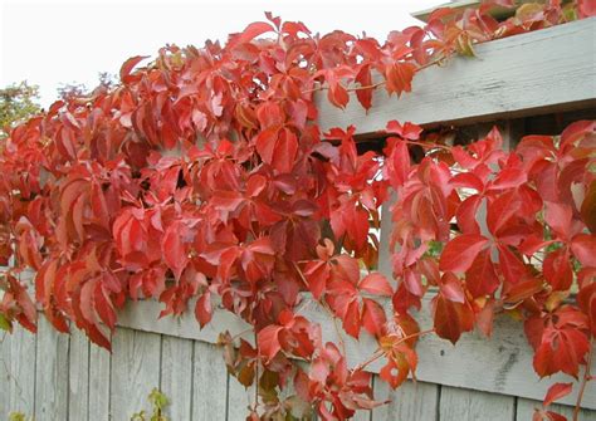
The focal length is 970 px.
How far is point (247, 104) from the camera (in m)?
1.792
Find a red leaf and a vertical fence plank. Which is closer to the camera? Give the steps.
Red leaf: pixel (175, 248), depth ≈ 179.5 cm
Vertical fence plank: pixel (23, 371), depth ≈ 260.4 cm
Depths: 179.5 < 260.4
Closer to the camera: red leaf
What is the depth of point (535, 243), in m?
1.427
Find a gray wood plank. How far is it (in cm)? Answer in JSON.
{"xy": [180, 323], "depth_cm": 205.5}
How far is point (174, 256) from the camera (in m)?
1.797
